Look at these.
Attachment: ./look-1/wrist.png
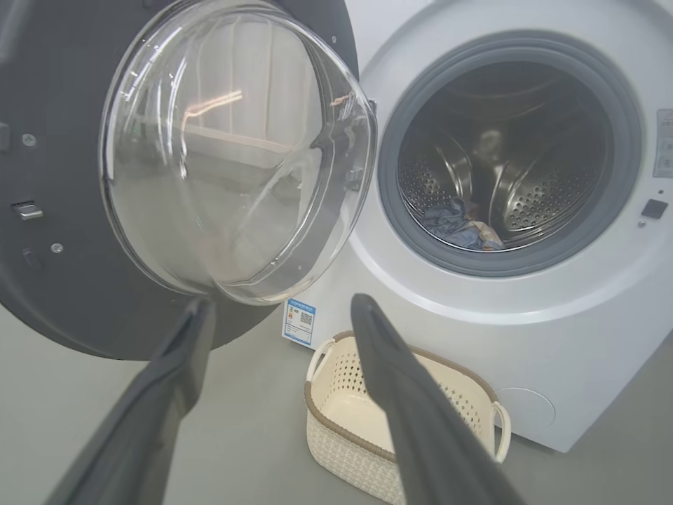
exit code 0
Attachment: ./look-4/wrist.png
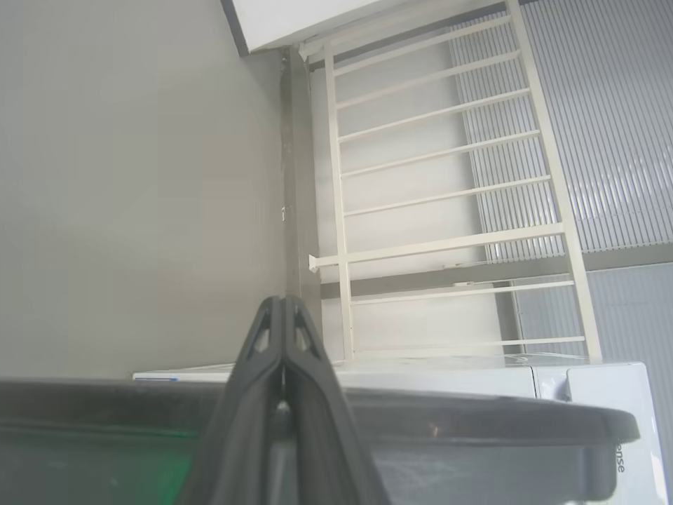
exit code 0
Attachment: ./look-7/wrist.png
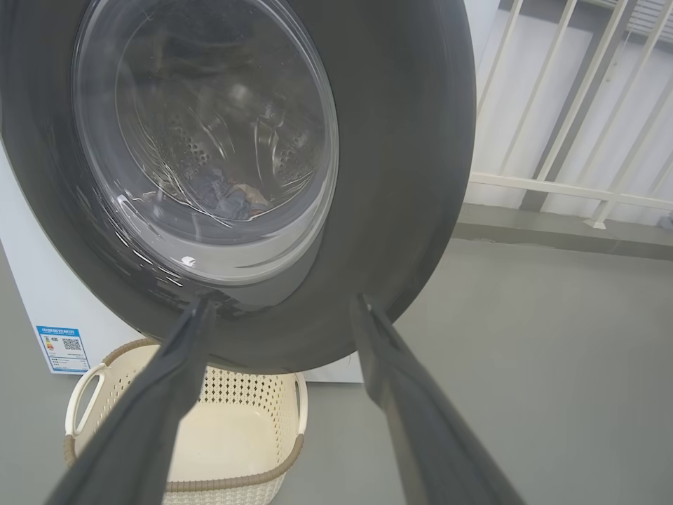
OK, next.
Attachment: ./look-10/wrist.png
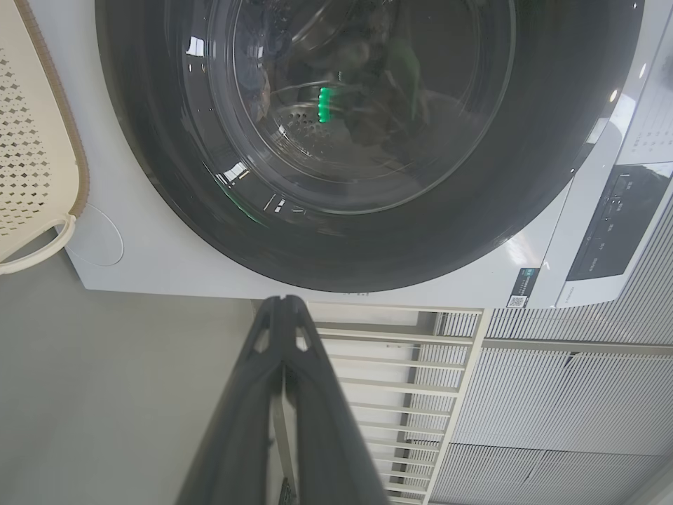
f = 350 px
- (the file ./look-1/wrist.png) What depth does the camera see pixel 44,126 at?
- 17.9 cm
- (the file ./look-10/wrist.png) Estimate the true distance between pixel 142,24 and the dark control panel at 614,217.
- 52.6 cm
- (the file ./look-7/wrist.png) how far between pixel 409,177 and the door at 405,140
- 2.6 cm
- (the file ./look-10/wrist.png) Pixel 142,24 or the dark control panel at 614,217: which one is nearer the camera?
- pixel 142,24
